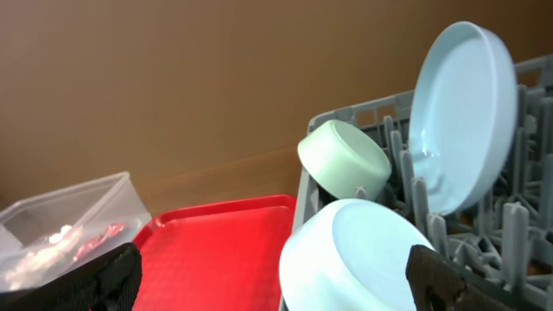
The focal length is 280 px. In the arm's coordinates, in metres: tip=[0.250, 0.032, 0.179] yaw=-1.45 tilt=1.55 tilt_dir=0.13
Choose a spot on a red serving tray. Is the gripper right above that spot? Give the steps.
Red serving tray: at (210, 245)
Where the gripper would land: below the image
Gap right in the image ≈ -0.166 m
Gap up in the image ≈ 0.250 m
Image right, in the arm's axes = (cos(yaw), sin(yaw)) = (cos(-1.45), sin(-1.45)) = (0.121, -0.993)
Image up, in the arm's axes = (-sin(yaw), cos(yaw)) = (0.993, 0.121)
Move = gap right × image right + gap up × image up = -0.166 × (0.121, -0.993) + 0.250 × (0.993, 0.121) = (0.228, 0.195) m
Target = tip + move = (0.250, 0.032) + (0.228, 0.195) = (0.478, 0.227) m
Distance to move = √(0.228² + 0.195²) = 0.300 m
Lined up (within 0.02 m)? 0.300 ≥ 0.02, so no
